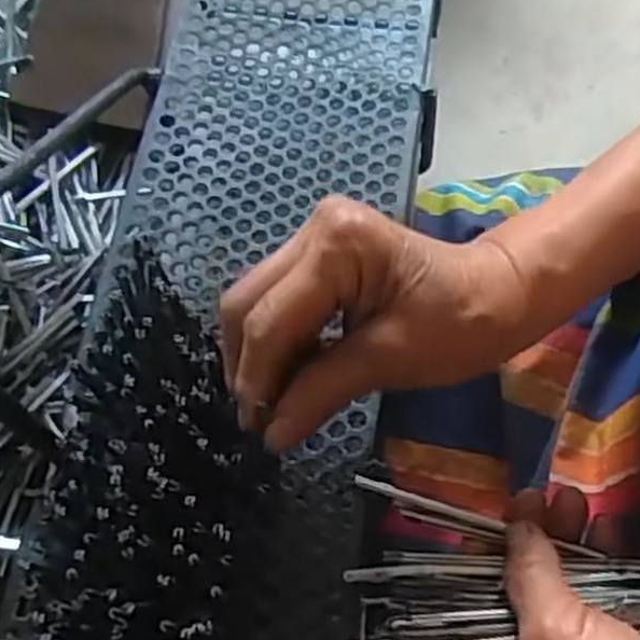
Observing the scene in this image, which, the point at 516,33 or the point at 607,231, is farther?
the point at 516,33

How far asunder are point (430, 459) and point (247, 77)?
24.3 centimetres

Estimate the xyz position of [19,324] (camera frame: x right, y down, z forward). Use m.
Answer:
(-0.160, 0.002, 0.468)

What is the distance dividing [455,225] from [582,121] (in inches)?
28.91

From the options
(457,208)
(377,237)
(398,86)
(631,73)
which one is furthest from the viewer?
(631,73)

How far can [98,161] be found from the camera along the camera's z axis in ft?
1.800

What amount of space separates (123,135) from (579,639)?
400 mm

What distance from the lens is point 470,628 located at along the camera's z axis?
318mm

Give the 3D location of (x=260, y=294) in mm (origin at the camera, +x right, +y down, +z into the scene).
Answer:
(-21, -9, 310)

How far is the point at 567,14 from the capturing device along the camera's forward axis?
4.165ft

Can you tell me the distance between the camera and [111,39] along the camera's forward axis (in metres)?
0.572

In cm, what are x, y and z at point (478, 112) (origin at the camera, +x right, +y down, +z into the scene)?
(22.7, -29.6, 120.2)

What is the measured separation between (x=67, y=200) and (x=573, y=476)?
335 mm

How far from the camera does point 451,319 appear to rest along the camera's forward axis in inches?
11.90

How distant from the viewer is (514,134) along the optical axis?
118.0 cm

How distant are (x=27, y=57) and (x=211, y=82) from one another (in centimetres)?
14.9

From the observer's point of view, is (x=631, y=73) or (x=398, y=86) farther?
(x=631, y=73)

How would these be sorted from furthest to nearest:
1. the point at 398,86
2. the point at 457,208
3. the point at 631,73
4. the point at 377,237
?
the point at 631,73 > the point at 457,208 > the point at 398,86 > the point at 377,237

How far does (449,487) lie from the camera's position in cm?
49.6

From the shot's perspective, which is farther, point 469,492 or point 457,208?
point 457,208

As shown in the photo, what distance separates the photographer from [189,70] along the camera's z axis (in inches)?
18.99

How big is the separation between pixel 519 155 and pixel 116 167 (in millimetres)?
753

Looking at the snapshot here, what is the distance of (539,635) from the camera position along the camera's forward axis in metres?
0.296
